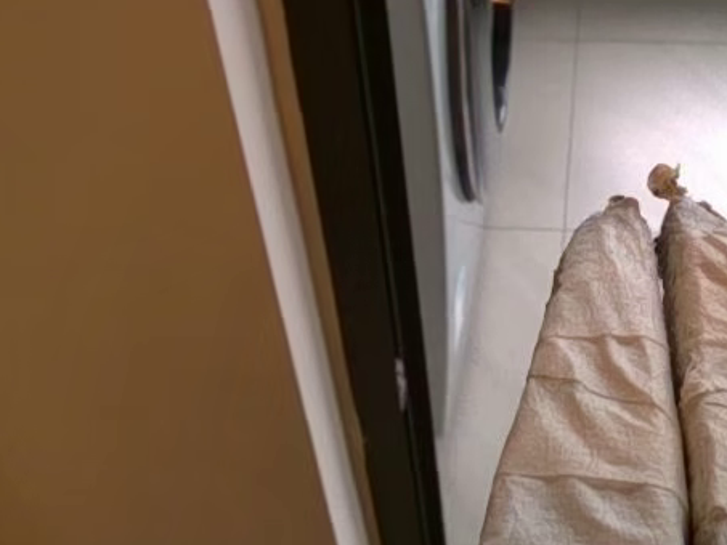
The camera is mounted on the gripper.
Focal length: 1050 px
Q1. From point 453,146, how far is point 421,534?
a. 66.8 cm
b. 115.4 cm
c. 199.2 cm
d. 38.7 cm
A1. d. 38.7 cm

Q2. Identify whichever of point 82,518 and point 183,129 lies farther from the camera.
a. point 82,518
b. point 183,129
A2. a. point 82,518

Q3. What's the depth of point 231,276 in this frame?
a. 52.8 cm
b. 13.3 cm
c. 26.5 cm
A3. a. 52.8 cm

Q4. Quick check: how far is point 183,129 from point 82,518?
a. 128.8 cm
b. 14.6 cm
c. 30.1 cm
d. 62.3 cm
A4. c. 30.1 cm

